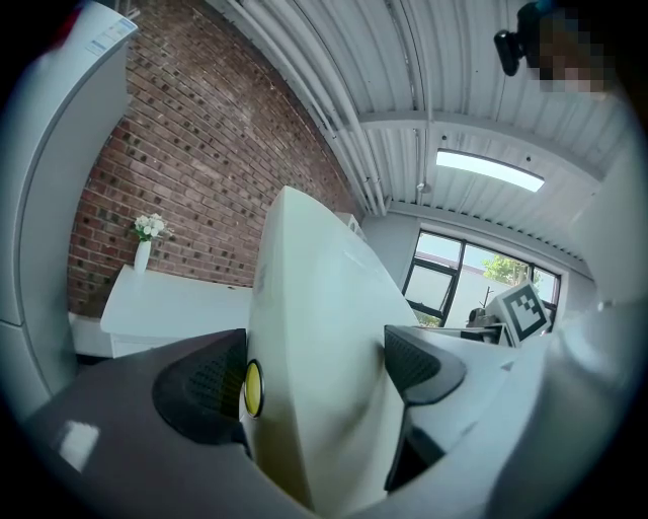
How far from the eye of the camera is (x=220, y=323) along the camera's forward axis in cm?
58.9

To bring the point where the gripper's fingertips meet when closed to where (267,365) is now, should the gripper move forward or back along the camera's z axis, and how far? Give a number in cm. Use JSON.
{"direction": "back", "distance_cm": 3.4}

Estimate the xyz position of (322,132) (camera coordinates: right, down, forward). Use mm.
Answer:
(17, -1418, 1449)

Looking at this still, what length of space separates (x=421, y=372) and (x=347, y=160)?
2161mm

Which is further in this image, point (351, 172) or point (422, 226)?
point (422, 226)

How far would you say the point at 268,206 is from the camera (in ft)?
4.075

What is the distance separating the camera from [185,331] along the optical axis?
0.412m

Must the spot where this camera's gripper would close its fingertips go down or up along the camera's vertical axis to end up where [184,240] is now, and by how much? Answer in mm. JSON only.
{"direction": "up", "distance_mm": 158}

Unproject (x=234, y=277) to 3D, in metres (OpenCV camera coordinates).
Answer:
(-0.709, 0.164, 1.150)

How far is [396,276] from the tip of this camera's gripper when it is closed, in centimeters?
281.5

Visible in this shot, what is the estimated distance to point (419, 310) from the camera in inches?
96.81

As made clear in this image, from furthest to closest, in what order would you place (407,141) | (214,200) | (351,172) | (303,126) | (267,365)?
(351,172) → (407,141) → (303,126) → (214,200) → (267,365)

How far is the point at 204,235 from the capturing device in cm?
87.7

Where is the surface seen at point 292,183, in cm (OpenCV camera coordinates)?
(-27.7, -70.3, 136.9)

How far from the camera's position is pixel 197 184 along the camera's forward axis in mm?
750

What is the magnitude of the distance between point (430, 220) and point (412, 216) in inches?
13.90

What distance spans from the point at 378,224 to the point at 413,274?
1192 millimetres

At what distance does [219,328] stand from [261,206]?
3.180 ft

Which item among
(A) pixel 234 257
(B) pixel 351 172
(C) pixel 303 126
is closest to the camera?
(A) pixel 234 257

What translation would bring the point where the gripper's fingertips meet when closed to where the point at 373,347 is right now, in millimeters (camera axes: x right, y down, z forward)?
(35, 20, 1)

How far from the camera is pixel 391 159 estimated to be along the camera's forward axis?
1.861 metres

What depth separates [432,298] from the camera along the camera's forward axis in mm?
2413

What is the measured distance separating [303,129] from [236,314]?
1.679 metres

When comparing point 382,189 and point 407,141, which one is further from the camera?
point 382,189

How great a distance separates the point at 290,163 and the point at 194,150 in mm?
813

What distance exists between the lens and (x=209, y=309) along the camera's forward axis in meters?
0.648

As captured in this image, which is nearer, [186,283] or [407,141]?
[186,283]
